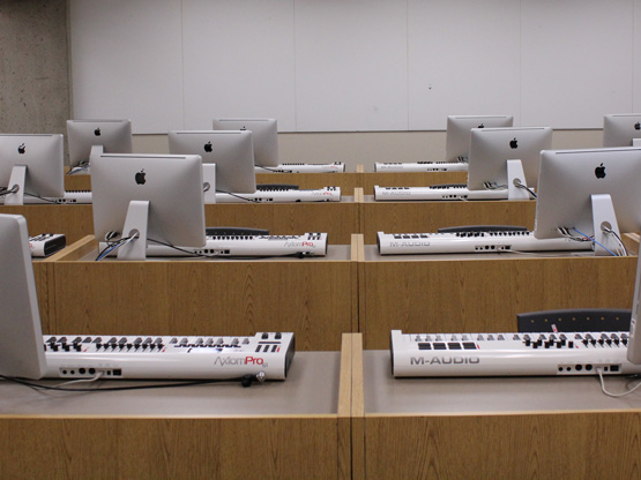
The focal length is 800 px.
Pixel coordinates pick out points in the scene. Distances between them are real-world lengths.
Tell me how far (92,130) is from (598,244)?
3726 millimetres

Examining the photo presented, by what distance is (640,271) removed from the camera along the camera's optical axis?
166 centimetres

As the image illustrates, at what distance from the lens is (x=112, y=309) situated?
3021mm

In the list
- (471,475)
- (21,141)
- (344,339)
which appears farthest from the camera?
(21,141)

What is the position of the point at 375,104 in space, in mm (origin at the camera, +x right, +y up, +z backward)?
(579, 1414, -8289)

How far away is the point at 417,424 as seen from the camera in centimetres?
157

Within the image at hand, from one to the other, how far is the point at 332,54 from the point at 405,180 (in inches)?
110

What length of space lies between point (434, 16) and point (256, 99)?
6.65ft

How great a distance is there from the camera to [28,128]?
7.98m

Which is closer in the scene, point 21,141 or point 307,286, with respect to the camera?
point 307,286

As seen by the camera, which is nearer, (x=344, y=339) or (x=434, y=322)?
(x=344, y=339)

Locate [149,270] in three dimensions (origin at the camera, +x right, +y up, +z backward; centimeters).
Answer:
(-64, -11, -299)

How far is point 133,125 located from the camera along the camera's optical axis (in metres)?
8.41

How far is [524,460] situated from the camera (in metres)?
1.58

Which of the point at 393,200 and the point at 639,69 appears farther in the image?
the point at 639,69

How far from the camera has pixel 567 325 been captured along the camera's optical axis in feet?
7.35

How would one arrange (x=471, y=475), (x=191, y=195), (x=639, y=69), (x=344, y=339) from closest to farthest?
1. (x=471, y=475)
2. (x=344, y=339)
3. (x=191, y=195)
4. (x=639, y=69)

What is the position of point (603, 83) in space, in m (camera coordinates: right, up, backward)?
(2.94, 1.63, -8.18)

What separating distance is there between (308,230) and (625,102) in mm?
5122

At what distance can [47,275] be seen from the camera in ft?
9.89

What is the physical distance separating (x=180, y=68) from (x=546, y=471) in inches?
291

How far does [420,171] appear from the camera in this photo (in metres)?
6.00

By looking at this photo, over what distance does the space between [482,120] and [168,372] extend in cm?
408
